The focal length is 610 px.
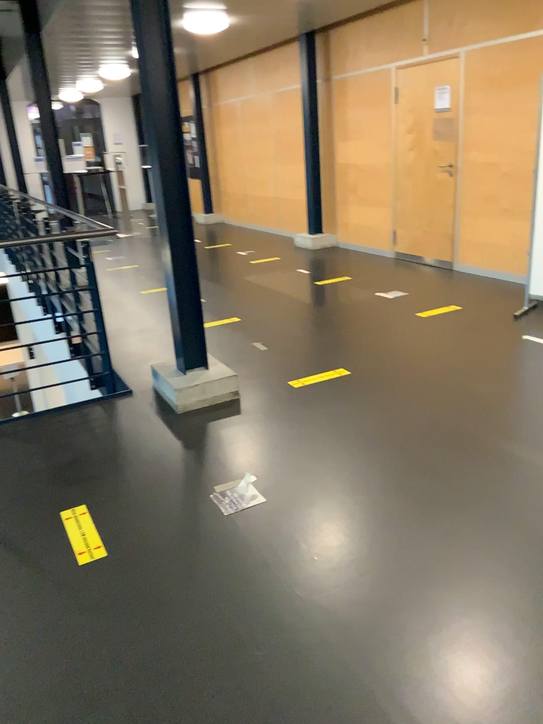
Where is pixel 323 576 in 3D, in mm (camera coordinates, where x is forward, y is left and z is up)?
(2057, -175, -723)

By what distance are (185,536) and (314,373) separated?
1690 millimetres

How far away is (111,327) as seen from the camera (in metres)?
4.97

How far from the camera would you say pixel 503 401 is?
3263mm

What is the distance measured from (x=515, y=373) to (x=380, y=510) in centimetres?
168

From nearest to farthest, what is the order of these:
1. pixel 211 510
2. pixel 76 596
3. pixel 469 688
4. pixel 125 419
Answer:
pixel 469 688 → pixel 76 596 → pixel 211 510 → pixel 125 419

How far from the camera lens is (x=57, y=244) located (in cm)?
334

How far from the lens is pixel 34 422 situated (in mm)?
3407

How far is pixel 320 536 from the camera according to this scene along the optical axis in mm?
2269

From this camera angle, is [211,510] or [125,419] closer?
[211,510]

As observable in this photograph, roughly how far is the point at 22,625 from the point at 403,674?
118 centimetres

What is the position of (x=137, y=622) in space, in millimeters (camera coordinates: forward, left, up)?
(1912, 420, -815)

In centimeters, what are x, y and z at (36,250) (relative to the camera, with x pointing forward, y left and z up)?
(332, 129, 61)

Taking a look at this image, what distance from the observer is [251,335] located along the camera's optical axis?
4.61 meters

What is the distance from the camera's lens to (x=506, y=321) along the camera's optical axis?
4.54 metres

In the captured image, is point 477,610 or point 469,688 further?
point 477,610

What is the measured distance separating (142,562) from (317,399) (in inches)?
60.8

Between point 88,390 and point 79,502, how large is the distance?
1.18m

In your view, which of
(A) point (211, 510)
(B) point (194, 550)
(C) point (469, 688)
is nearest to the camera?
(C) point (469, 688)

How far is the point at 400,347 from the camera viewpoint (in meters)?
4.17

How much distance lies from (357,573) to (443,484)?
26.3 inches

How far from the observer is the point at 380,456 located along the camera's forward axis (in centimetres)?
280

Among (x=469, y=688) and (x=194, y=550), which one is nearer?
(x=469, y=688)
